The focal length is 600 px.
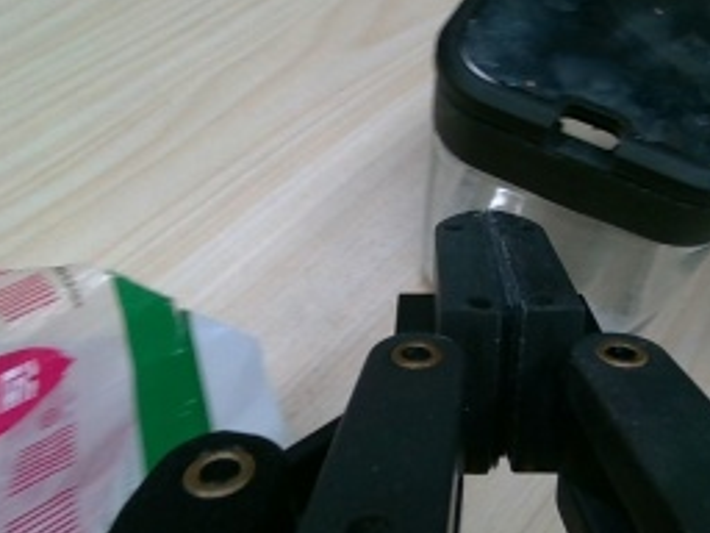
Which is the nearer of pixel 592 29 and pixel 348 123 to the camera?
pixel 592 29

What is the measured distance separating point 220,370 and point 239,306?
83 millimetres

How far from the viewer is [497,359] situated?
3.13 inches

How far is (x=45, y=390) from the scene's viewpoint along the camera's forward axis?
11.9 cm

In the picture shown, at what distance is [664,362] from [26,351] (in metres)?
0.115

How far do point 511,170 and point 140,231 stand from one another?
13.4 centimetres

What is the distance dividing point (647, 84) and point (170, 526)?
112 mm

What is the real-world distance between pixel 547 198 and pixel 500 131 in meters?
0.019

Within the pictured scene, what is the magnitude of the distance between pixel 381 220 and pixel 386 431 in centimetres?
14.8

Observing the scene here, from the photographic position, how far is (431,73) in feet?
0.799

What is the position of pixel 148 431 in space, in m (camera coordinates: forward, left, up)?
(0.104, 0.033, -0.027)

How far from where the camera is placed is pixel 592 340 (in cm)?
7.5

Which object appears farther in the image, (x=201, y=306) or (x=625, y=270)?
(x=201, y=306)

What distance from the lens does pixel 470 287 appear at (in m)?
0.084

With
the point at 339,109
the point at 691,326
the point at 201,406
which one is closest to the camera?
the point at 201,406

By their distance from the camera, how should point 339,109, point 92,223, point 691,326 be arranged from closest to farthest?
point 691,326 → point 92,223 → point 339,109

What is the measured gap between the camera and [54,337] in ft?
0.414

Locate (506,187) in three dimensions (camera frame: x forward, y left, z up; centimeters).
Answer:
(12.9, -3.3, 1.7)

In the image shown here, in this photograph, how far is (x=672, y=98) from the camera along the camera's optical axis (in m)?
0.112

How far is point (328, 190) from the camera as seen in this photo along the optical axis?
8.46 inches

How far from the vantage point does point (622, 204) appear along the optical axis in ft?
0.372

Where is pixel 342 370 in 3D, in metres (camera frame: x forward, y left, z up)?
(0.180, 0.003, -0.031)

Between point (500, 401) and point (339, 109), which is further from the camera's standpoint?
point (339, 109)
